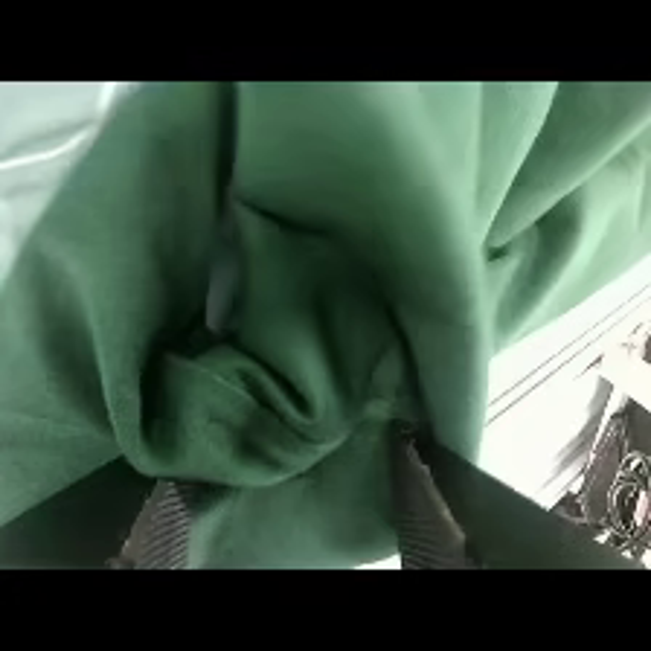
Q1. Say the depth of point [21, 222]. [centimeters]
A1. 15.0 centimetres

Q2. I want to know how far point [21, 222] is from point [36, 114]. [centimeters]
A2. 2.3 centimetres

Q3. In this picture, how far from the camera is point [85, 108] in centimeters?
A3. 15.0 centimetres

